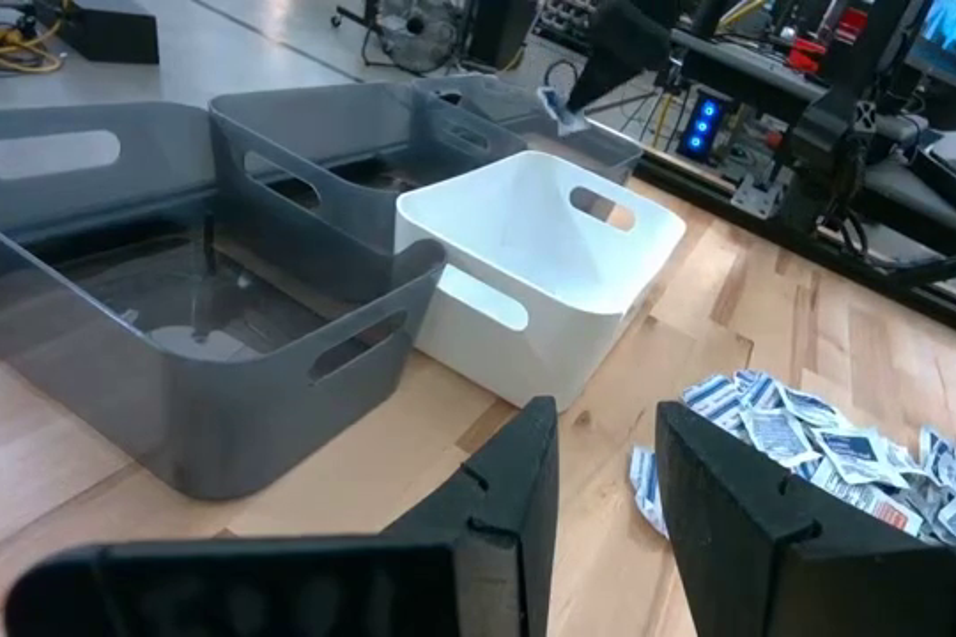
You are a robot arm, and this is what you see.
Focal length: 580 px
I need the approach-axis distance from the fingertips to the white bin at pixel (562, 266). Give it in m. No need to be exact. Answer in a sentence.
The along-axis distance from the fingertips to the white bin at pixel (562, 266) works out to 0.37 meters.
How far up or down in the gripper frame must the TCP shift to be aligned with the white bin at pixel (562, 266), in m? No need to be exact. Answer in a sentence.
The gripper's vertical error to the white bin at pixel (562, 266), expressed in its own frame, is 0.07 meters down.
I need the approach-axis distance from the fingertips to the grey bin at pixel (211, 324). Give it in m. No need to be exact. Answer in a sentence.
The along-axis distance from the fingertips to the grey bin at pixel (211, 324) works out to 0.21 meters.
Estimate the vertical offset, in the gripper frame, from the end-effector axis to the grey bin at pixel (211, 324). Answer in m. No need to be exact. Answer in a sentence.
The up/down offset of the grey bin at pixel (211, 324) from the tool axis, in the gripper's frame, is 0.06 meters down.
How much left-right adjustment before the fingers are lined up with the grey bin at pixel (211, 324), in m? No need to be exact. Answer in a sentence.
The TCP must translate sideways to align with the grey bin at pixel (211, 324), by 0.21 meters left.
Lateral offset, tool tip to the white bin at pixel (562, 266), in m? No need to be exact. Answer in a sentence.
The side-to-side move that centers the gripper on the white bin at pixel (562, 266) is 0.01 meters left.
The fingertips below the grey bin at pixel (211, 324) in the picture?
Yes.
